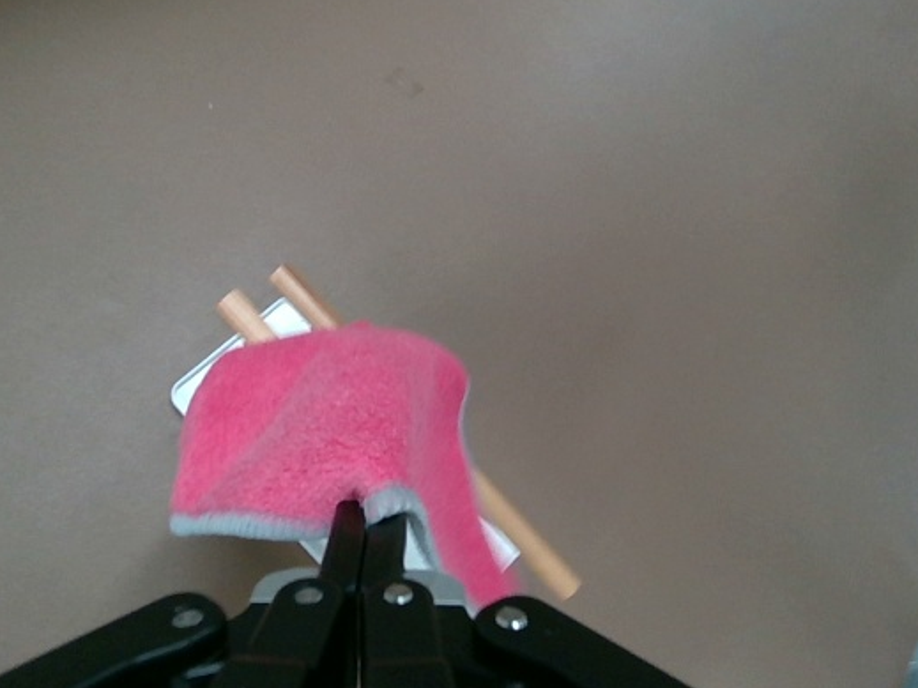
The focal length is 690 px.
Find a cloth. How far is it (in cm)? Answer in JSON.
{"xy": [319, 434], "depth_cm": 17.4}
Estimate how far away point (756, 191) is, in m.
0.682
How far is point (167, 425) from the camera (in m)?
0.428
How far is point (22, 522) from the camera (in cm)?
38.5
